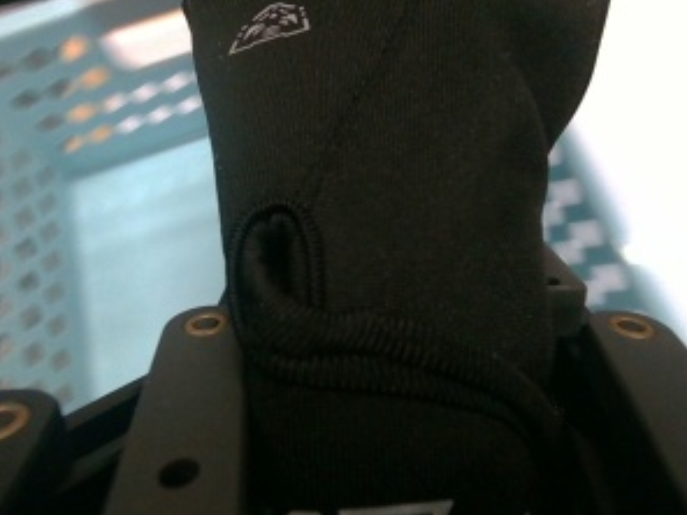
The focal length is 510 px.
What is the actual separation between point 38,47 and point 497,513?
0.234m

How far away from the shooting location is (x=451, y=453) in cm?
6.2

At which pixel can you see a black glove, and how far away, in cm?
(388, 214), 6.8 cm

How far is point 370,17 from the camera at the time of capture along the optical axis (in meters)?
0.076

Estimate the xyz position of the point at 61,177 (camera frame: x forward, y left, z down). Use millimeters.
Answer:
(256, 141, -40)

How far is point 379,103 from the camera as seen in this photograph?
0.237 feet

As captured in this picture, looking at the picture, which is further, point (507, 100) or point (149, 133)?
point (149, 133)

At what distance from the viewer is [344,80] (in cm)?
7.4

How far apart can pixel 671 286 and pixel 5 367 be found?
0.273 m

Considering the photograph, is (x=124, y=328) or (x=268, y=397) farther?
(x=124, y=328)

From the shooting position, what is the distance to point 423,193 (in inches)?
2.73

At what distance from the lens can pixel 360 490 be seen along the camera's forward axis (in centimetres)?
6.2

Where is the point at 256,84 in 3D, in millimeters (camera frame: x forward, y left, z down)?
(78, 13, -27)

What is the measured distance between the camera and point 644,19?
10.47 inches

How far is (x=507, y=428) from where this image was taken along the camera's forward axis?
0.065 metres

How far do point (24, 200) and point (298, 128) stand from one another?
21.8cm

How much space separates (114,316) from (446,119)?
0.669 ft
